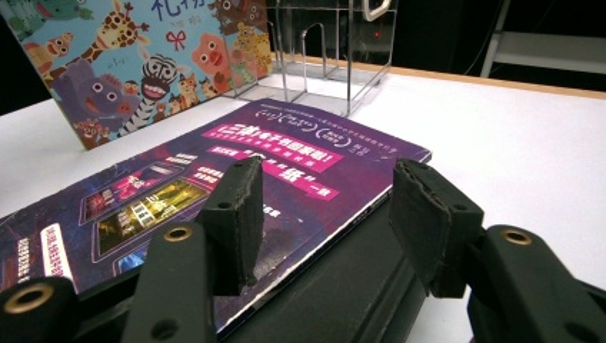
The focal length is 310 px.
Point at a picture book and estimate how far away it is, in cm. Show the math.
Position in the image: (135, 59)
Edge pixels: (40, 74), (265, 74)
Size in pixels = 265 - 40 = 225 px
Actual size ≈ 25.6 cm
Depth = focal length * actual size / size in pixels = 310 * 25.6 / 225 = 35.3 cm
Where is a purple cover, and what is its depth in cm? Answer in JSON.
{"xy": [76, 236], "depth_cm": 17.6}
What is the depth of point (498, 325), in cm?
6.1
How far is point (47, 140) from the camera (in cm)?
35.5
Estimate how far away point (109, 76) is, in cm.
32.3
